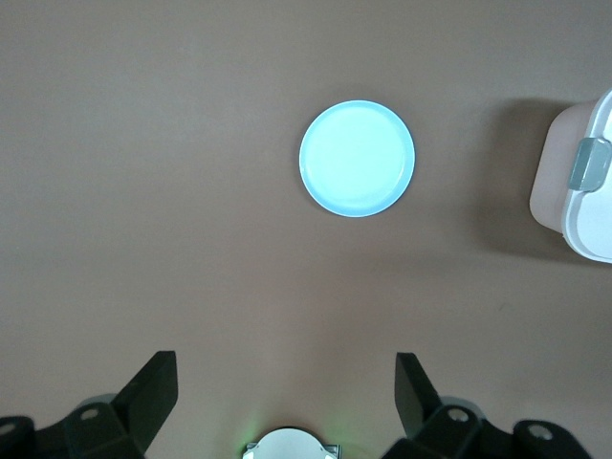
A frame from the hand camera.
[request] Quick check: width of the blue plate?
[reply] I'd put it at 18.6 cm.
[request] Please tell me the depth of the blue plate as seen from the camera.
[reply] 60.5 cm, roughly.
